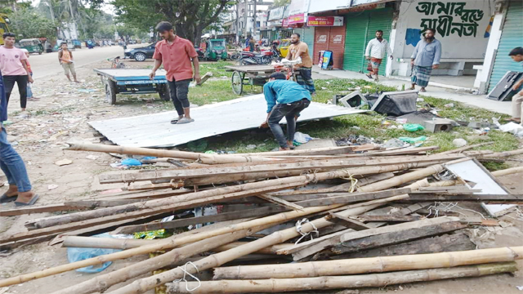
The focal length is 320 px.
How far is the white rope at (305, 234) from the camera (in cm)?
254.2
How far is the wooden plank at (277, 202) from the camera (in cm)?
265.2
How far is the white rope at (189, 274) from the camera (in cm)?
213.1
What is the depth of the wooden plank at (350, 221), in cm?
256.4
